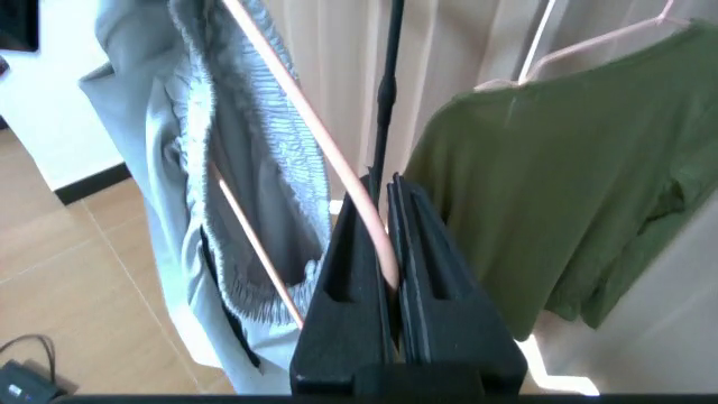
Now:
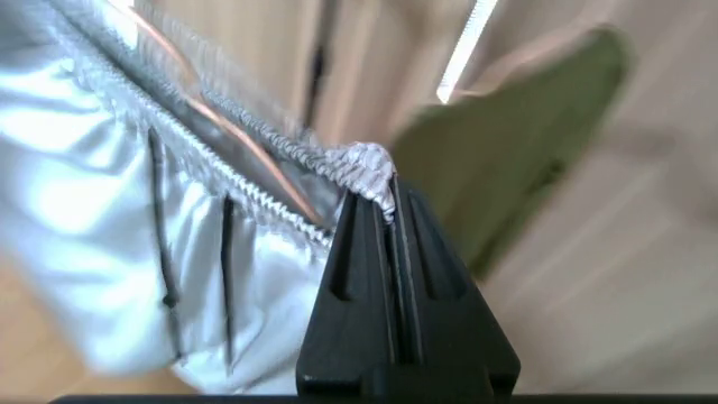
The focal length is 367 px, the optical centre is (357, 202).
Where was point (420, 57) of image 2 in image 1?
[485, 76]
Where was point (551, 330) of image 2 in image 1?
[667, 348]
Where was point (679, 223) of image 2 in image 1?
out of view
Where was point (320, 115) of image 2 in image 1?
[391, 141]
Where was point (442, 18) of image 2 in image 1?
[504, 36]
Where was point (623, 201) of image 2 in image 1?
out of view
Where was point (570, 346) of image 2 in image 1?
[696, 367]
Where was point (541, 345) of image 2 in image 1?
[657, 366]
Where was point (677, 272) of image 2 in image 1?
out of view
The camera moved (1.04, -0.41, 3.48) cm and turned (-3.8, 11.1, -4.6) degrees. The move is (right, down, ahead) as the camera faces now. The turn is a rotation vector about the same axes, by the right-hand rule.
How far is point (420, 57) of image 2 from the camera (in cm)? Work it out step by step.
Same point in image 1: (485, 76)
Lens distortion: small
Corrected for the turn = (485, 76) rotated by (3.8, -11.1, 4.6) degrees = (422, 63)
Shift in y = 63 - 57 = 6 px, too small to triangulate
Estimated depth ≈ 66.4 cm
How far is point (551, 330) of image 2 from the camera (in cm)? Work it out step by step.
Same point in image 1: (667, 348)
Lens distortion: small
Corrected for the turn = (667, 348) rotated by (3.8, -11.1, 4.6) degrees = (546, 323)
Shift in y = 323 - 330 = -7 px, too small to triangulate
Estimated depth ≈ 87.0 cm
